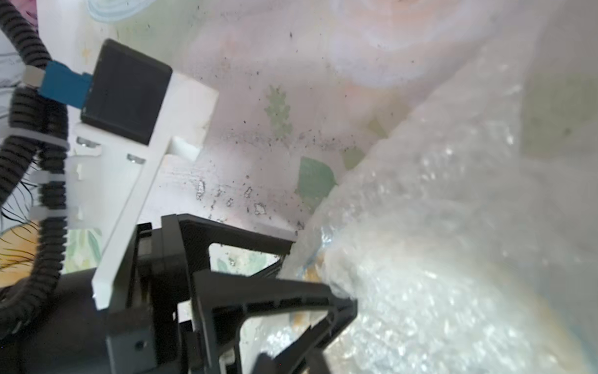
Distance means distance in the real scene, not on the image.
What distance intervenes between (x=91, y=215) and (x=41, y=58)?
0.055 m

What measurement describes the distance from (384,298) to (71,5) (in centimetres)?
47.1

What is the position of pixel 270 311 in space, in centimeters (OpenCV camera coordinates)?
(-1.2, 4.9, 14.3)

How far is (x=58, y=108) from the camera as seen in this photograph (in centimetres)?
11.6

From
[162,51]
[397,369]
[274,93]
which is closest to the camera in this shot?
[397,369]

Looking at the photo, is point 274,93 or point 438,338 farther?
point 274,93

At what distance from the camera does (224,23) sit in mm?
243

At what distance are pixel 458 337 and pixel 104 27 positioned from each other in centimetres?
40.9

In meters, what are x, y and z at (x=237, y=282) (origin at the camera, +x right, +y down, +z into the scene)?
(-0.026, 0.037, 0.140)

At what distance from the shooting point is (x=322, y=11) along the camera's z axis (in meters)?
0.195

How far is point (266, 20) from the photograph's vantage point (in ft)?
0.722

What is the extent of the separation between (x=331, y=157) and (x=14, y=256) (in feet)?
2.008

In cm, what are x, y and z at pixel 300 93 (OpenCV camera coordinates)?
(0.1, -5.7, 21.3)

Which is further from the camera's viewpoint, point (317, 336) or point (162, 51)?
point (162, 51)

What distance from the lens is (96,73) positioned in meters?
0.110

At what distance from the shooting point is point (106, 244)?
12.6 centimetres

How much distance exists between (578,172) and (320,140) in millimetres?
126

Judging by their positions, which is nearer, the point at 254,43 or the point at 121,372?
the point at 121,372

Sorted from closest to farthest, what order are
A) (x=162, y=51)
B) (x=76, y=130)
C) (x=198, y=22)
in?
(x=76, y=130) < (x=198, y=22) < (x=162, y=51)

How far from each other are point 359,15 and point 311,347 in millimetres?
163

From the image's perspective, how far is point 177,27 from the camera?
27.5cm

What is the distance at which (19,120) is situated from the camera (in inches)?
4.38

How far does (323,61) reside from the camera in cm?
20.0
